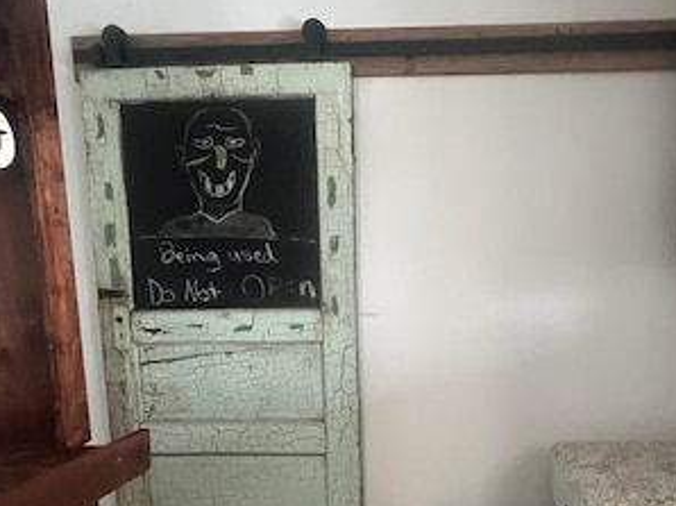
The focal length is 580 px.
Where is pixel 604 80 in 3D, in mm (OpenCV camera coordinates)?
(818, -510, 1728)

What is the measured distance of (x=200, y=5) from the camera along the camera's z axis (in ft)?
6.66

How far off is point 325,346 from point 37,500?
1.00 metres

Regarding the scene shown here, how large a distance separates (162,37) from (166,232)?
580 millimetres

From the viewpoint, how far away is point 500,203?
1.78m

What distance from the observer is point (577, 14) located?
69.1 inches

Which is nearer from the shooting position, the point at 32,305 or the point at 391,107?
the point at 32,305

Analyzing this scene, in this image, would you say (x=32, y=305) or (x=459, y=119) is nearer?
(x=32, y=305)

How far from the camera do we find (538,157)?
69.5 inches

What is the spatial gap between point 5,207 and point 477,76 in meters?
1.27

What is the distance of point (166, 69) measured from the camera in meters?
1.98

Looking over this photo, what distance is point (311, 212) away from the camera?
187 cm

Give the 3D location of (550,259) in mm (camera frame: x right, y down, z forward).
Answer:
(678, 25, 1742)

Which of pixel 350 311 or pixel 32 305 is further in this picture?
pixel 350 311

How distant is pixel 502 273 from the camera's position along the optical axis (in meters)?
1.77

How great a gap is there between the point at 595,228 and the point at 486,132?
0.45 m

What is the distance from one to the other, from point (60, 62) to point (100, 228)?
52cm

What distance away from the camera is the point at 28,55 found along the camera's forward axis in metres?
1.21

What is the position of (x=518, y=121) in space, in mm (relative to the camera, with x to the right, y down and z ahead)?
(570, -391, 1784)

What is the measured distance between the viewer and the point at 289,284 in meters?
1.87

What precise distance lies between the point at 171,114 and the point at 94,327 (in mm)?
728
